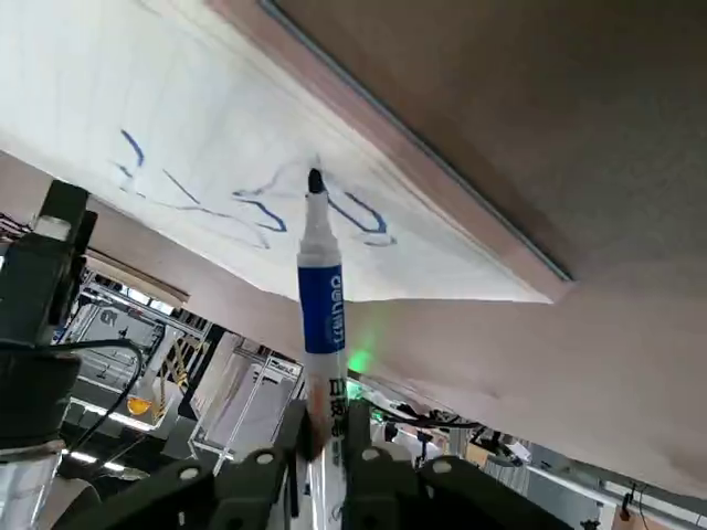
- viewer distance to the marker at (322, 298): 4.9 inches.
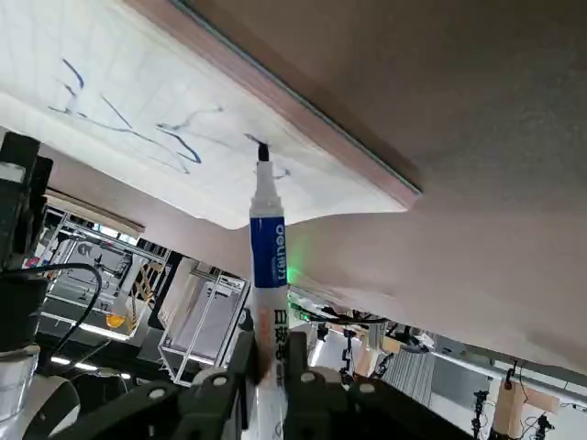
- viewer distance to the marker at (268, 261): 4.9 inches.
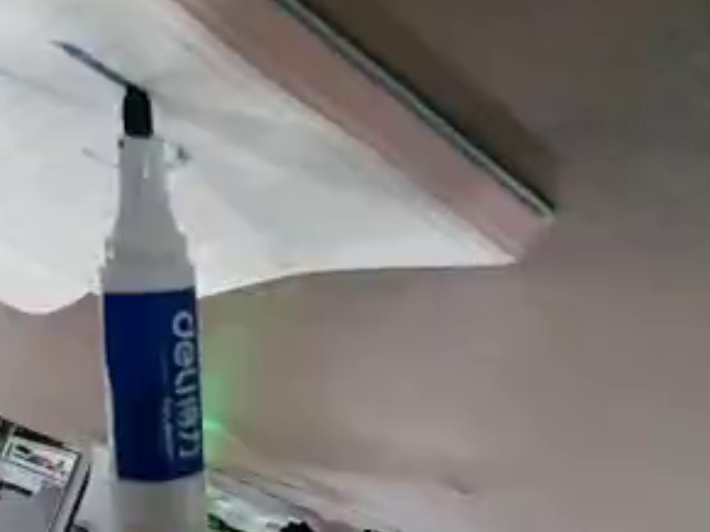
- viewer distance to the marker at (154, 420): 4.8 inches.
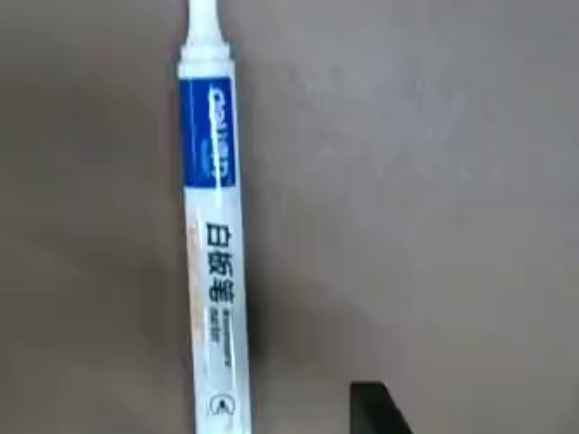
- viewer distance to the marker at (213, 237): 6.8 inches.
